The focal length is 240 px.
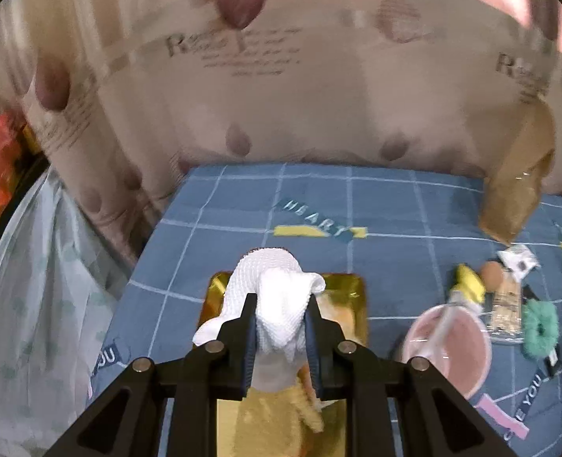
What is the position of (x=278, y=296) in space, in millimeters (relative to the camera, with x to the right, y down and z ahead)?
(-1, 34, 115)

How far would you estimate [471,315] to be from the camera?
17.0 cm

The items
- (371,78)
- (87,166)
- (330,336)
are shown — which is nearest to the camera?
(330,336)

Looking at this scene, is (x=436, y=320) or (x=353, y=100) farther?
(x=353, y=100)

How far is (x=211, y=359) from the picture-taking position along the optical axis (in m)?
0.07

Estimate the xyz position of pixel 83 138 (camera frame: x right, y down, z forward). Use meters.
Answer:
(-0.436, -0.203, 0.373)

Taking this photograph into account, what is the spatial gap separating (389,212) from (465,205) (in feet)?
0.55

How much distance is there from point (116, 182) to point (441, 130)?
2.454 feet

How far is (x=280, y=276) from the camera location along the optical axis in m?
0.12

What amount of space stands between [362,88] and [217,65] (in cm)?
24.1

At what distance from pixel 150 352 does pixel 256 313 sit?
0.26 meters

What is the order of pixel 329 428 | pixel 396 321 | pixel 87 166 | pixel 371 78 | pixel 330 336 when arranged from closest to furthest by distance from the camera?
pixel 330 336 → pixel 329 428 → pixel 396 321 → pixel 371 78 → pixel 87 166

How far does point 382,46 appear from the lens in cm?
26.2

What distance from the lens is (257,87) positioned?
35.6 centimetres

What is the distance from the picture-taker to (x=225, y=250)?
1.179 feet

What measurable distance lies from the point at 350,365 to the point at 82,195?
2.010 feet

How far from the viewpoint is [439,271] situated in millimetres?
284

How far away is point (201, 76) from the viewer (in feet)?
1.13

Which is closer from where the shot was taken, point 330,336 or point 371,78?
point 330,336

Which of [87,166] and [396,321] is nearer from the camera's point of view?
[396,321]

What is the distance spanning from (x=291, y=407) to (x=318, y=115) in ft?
1.37

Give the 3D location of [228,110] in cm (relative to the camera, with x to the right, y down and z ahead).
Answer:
(-9.5, -21.7, 39.9)

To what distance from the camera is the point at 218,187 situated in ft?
1.49
